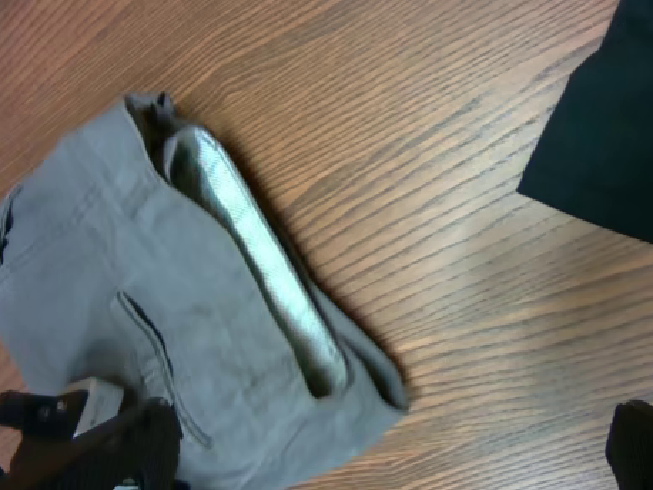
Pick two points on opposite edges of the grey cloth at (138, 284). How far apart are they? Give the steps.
True size ≈ 28.9 cm
Opposite edges: (43, 164), (295, 482)
Size in pixels = √((295 - 43)² + (482 - 164)²) = 406 px
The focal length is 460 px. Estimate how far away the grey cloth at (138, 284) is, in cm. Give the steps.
Distance from the camera = focal length · true size / size in pixels = 460 · 28.9 / 406 = 32.7 cm
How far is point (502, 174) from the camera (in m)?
0.269
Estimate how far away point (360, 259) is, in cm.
30.4
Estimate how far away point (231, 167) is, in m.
0.294
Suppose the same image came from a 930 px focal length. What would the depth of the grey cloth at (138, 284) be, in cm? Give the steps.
Distance from the camera = focal length · true size / size in pixels = 930 · 28.9 / 406 = 66.2 cm
